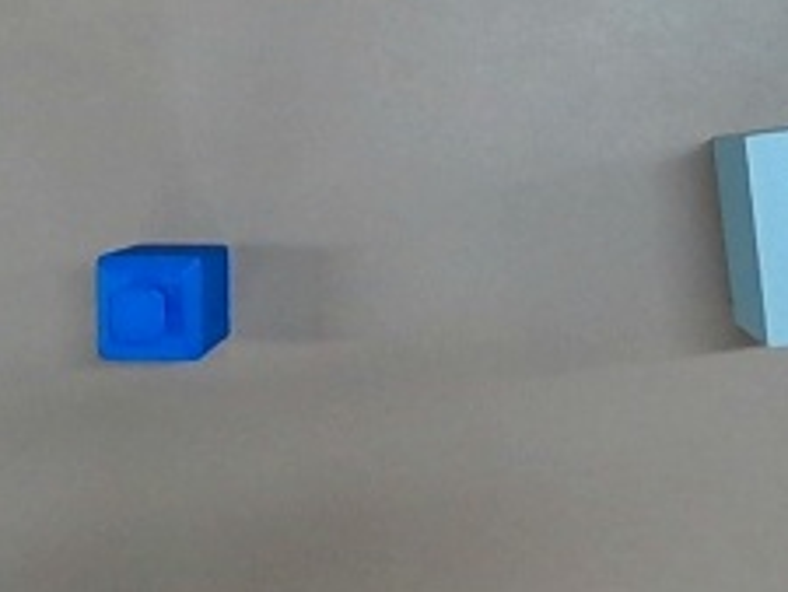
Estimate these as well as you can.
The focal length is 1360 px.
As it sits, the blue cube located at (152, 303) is 3.0 in tall.
